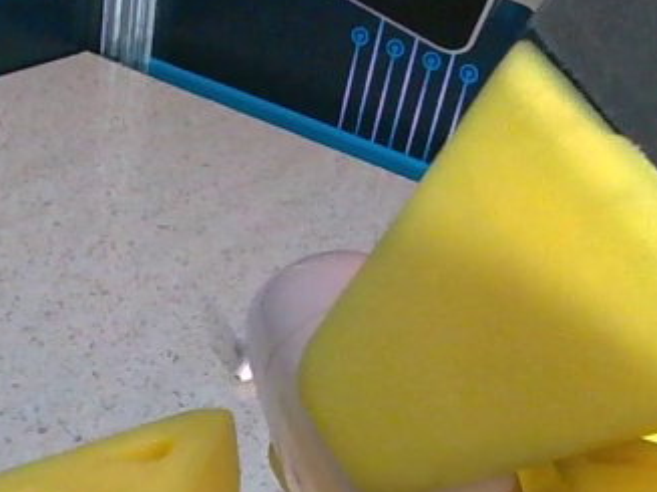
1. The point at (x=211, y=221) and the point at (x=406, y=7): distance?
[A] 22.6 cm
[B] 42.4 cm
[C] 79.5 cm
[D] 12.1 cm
B
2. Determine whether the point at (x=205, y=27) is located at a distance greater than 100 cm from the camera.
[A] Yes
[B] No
B
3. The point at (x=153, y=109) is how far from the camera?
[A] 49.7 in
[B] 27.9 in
B
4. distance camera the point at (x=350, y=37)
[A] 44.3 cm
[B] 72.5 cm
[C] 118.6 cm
B
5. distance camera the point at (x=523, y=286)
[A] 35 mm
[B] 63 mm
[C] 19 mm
B
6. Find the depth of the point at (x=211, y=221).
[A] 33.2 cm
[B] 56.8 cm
B
